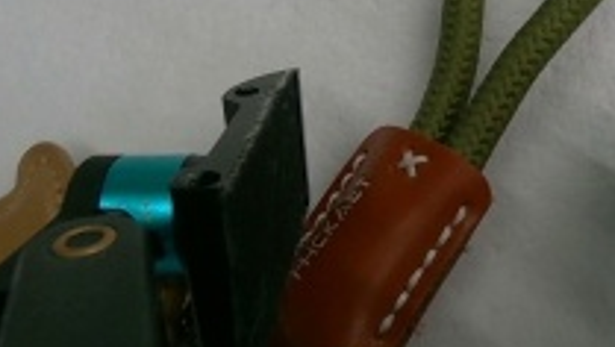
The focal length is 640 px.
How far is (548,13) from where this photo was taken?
0.103 metres

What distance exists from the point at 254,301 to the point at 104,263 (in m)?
0.018

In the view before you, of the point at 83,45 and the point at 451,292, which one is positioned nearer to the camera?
the point at 451,292

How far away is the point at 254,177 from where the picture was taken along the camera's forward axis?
7.9 centimetres

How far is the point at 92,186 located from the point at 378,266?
0.039 meters

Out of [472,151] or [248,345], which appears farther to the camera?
[472,151]

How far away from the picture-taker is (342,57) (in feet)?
0.382

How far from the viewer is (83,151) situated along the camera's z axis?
12.2cm

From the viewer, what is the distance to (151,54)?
124 millimetres

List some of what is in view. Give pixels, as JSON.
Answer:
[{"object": "keyring", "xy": [416, 227]}]

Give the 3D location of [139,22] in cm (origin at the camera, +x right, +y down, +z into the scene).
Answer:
(-3.1, -2.9, 12.6)

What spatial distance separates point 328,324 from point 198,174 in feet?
0.106

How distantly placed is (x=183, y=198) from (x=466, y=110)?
5.4 centimetres

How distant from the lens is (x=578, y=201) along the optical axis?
101mm

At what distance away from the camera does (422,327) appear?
101 mm

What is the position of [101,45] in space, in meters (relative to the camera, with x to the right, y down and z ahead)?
(-0.038, -0.024, 0.127)

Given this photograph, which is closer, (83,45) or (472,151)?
(472,151)

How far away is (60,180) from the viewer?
118mm
